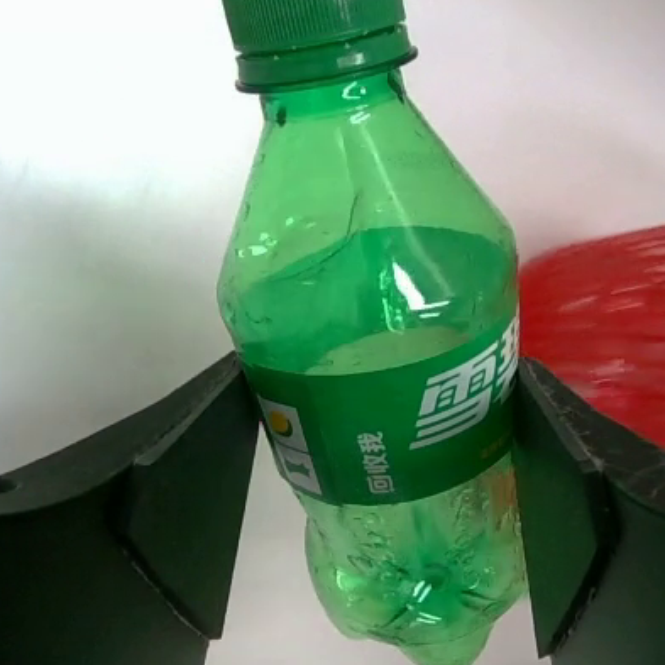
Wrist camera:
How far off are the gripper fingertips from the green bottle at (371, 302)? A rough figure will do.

About 5 centimeters from the green bottle at (371, 302).

